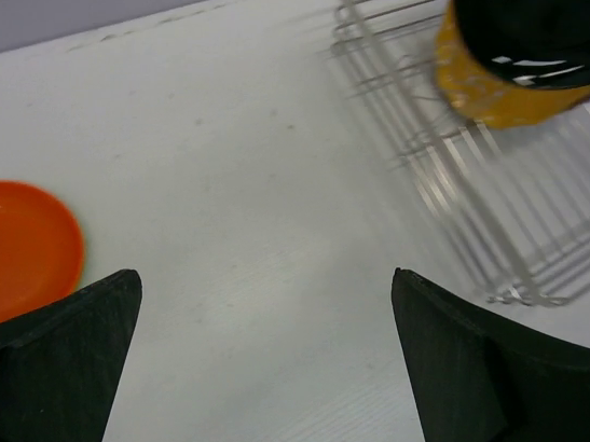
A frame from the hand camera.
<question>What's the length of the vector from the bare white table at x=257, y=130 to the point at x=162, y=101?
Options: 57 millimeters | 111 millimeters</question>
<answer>111 millimeters</answer>
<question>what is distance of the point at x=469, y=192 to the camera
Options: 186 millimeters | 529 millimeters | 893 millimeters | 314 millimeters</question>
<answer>529 millimeters</answer>
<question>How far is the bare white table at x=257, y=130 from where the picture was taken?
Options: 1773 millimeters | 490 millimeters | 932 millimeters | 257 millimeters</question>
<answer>490 millimeters</answer>
